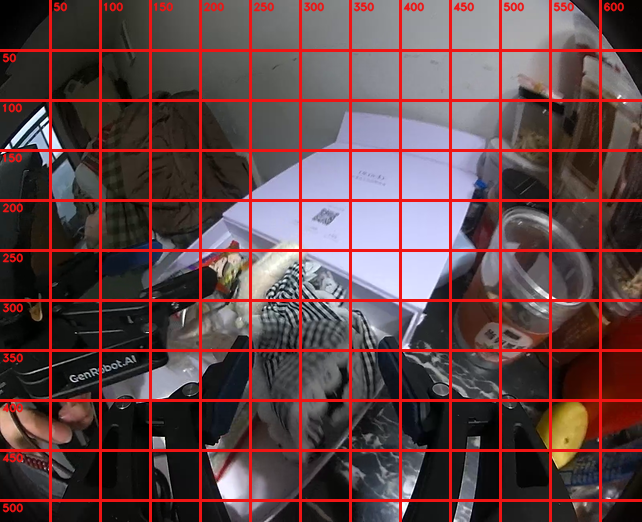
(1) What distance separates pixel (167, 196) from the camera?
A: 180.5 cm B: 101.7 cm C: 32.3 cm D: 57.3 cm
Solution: D
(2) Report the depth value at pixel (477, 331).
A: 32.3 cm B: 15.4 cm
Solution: B
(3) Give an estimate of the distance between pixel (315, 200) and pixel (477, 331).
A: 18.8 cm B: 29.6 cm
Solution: A
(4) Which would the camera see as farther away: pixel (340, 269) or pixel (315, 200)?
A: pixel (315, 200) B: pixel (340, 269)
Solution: A
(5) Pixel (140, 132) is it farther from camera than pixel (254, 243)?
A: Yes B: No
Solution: A
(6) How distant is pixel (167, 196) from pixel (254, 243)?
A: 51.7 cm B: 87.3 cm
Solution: A
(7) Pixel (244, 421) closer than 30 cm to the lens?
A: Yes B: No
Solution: A
